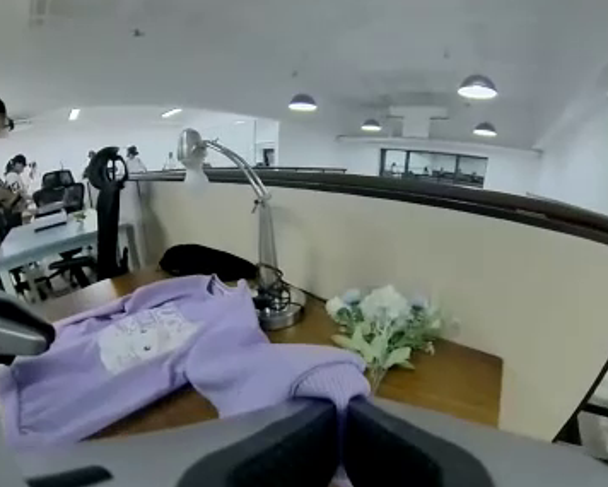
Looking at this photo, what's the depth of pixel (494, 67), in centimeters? Somewhere near 270.7 centimeters.
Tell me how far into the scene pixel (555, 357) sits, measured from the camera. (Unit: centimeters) 28.9 centimeters from the camera.
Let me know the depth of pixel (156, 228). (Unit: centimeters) Pixel (156, 228) sits about 120.0 centimeters away.
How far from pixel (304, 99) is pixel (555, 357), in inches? Somewhere around 214.4 inches.
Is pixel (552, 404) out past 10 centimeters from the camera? Yes.
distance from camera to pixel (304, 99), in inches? Pixel (304, 99) sits about 189.3 inches away.
